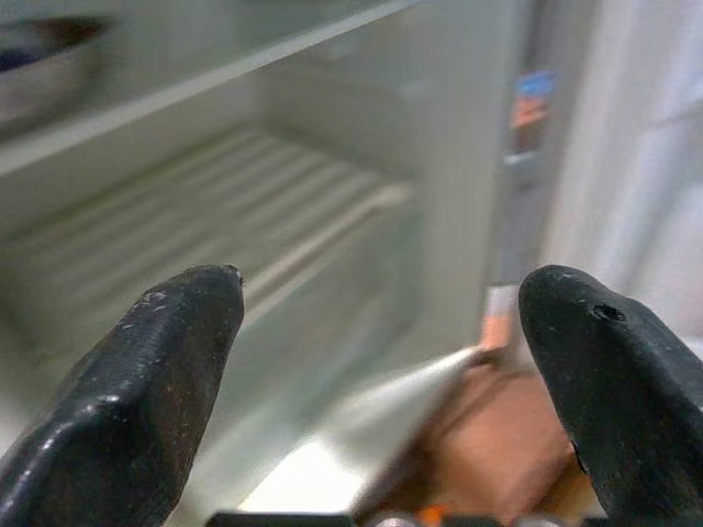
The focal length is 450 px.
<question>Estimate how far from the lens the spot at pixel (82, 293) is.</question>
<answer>Roughly 369 millimetres.</answer>
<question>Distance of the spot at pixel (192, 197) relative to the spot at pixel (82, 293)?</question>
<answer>Just about 141 millimetres.</answer>
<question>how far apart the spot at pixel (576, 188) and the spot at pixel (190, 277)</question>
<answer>I'd say 368 millimetres.</answer>
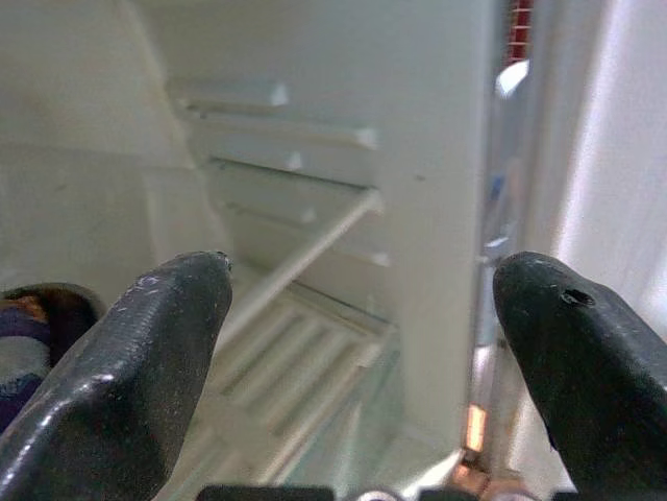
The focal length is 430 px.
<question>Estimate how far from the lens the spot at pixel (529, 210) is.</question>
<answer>Roughly 308 millimetres.</answer>
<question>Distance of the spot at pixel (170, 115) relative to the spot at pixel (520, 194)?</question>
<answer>Just about 382 millimetres.</answer>
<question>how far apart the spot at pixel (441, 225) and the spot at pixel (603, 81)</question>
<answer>I'd say 166 millimetres.</answer>
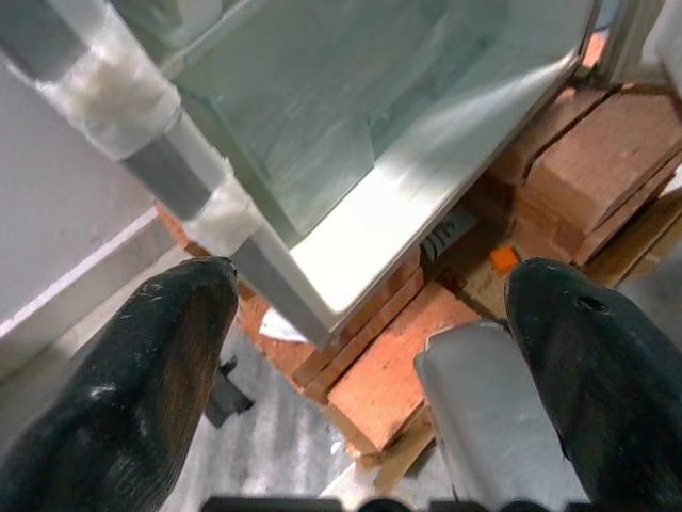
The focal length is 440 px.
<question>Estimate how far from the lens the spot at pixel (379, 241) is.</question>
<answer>Roughly 433 millimetres.</answer>
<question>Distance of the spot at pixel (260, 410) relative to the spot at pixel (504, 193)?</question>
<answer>Just about 487 millimetres.</answer>
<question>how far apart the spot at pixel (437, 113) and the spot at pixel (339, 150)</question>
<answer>I'd say 145 millimetres.</answer>
